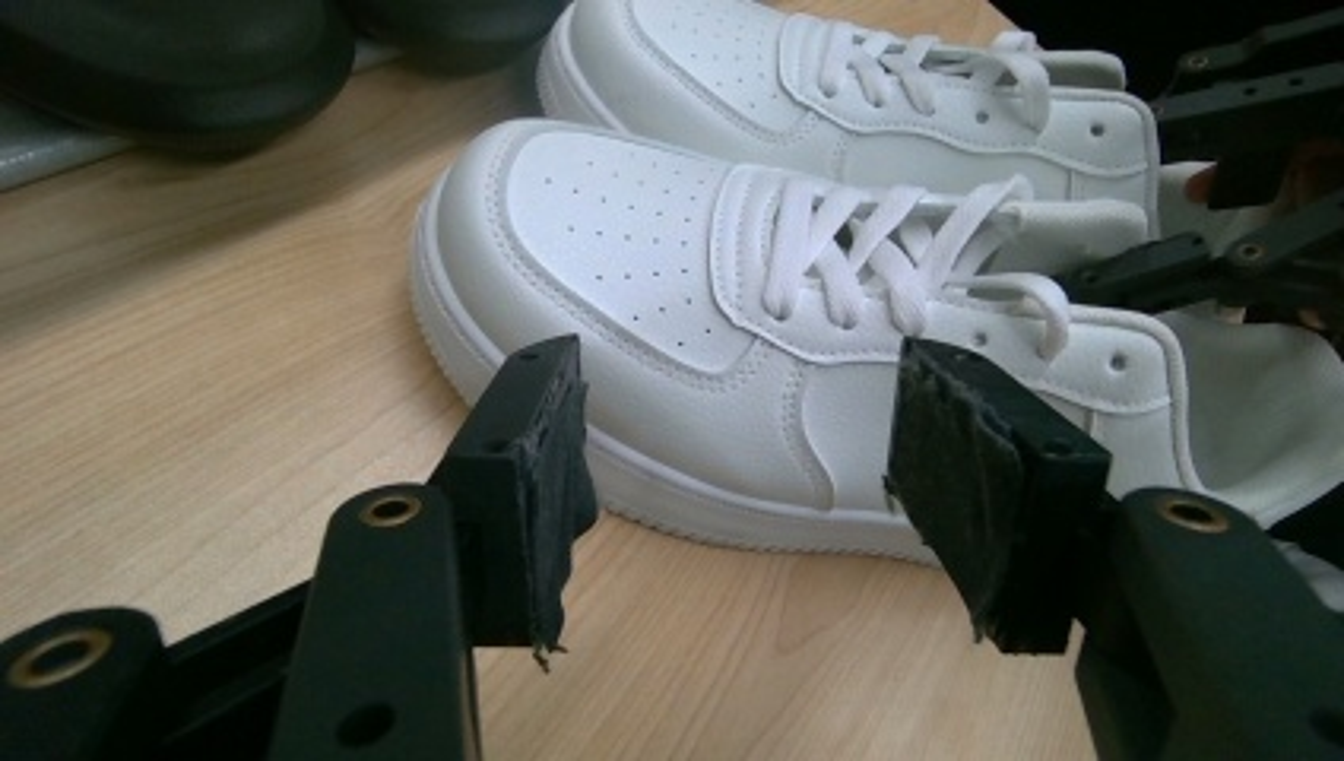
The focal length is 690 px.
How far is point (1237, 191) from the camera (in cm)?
21.7
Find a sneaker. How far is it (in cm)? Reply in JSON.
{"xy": [740, 277], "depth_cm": 17.2}
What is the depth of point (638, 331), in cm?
16.7
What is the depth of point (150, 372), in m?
0.17
